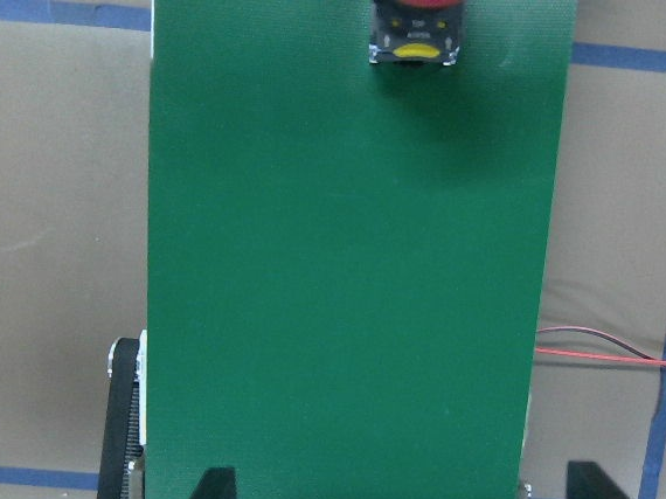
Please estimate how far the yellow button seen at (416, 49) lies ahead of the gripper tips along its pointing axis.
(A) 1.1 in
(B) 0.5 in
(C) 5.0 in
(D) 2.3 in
A
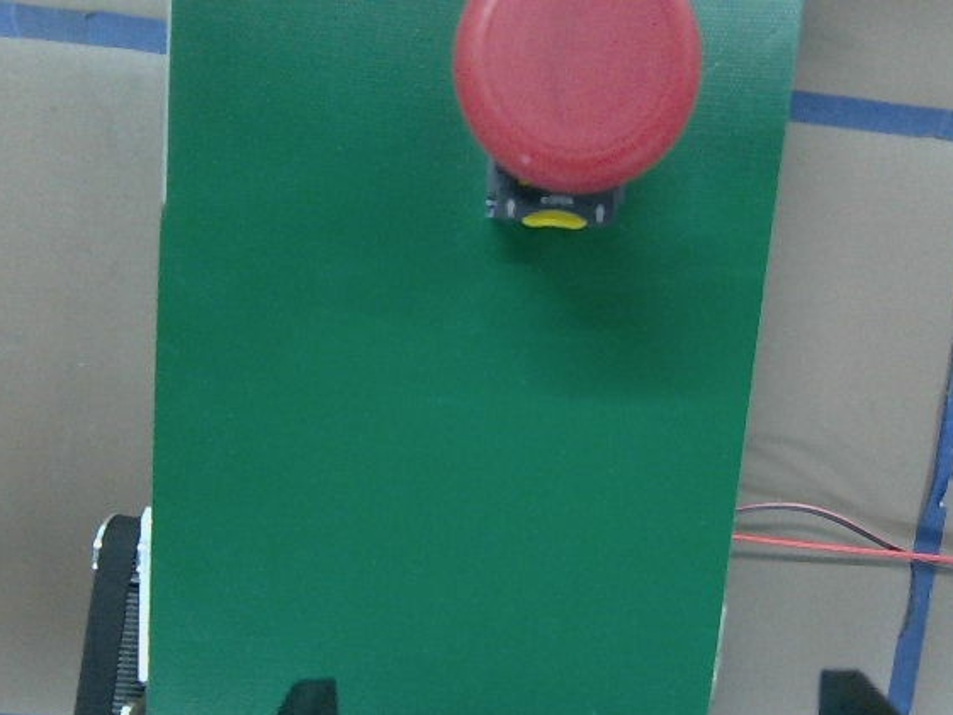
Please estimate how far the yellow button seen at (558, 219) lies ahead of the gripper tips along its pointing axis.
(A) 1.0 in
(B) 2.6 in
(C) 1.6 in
A
